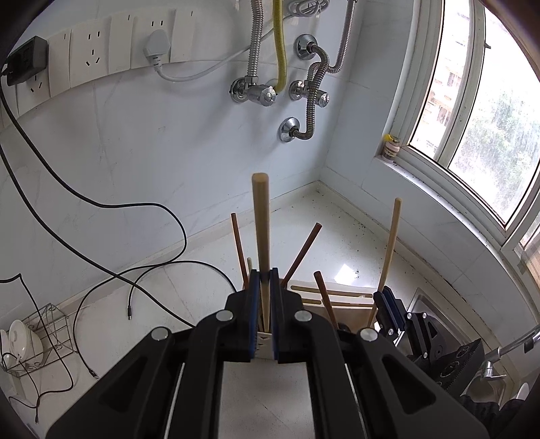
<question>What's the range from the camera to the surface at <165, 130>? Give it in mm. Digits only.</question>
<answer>269</answer>
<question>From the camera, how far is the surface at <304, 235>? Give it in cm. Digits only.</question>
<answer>56.3</answer>
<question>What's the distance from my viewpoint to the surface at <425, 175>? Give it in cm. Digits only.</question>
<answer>46.7</answer>
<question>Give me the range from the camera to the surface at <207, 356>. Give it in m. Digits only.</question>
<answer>0.057</answer>
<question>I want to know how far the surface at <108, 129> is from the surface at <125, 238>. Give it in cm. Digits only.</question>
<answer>21.2</answer>
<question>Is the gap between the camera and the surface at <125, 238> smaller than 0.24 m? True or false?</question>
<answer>False</answer>
